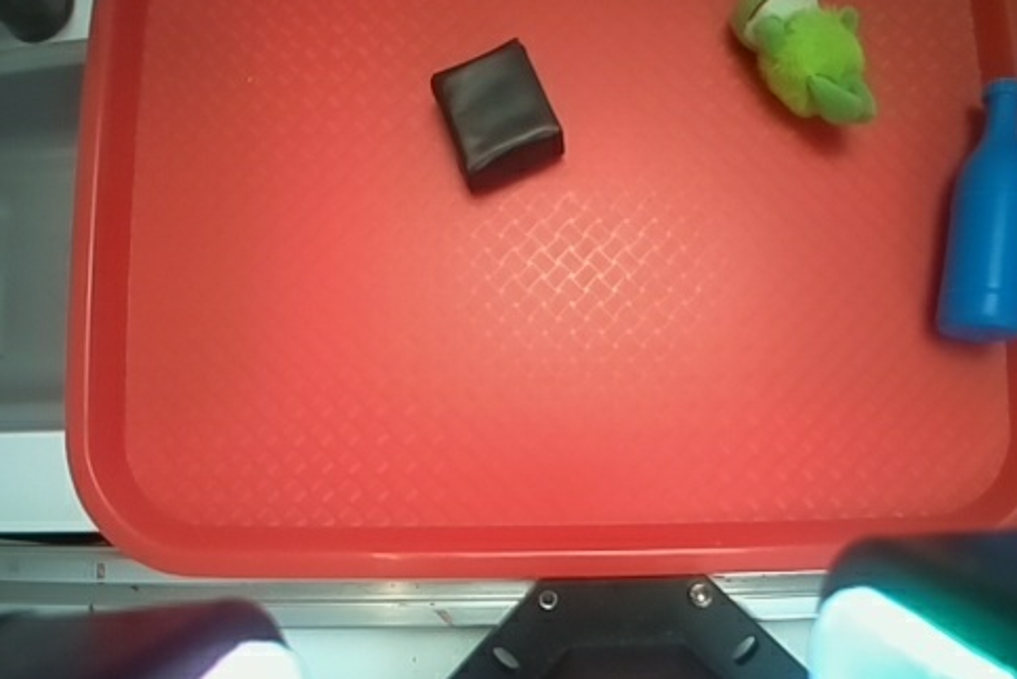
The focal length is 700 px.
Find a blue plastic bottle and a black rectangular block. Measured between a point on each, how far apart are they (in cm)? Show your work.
Blue plastic bottle: pixel (986, 221), depth ≈ 29.4 cm
Black rectangular block: pixel (494, 112), depth ≈ 29.9 cm
Difference across the image ≈ 22.0 cm
Depth difference = 29.9 - 29.4 = 0.5 cm
Total distance = sqrt(difference across the image^2 + depth difference^2) = sqrt(22.0^2 + 0.5^2) = 22.0 cm
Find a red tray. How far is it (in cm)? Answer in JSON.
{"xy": [564, 537], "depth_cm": 29.9}
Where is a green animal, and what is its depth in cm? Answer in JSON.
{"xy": [803, 43], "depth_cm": 29.3}
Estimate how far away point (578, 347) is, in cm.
31.3
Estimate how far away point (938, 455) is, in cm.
31.3
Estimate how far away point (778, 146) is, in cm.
32.1
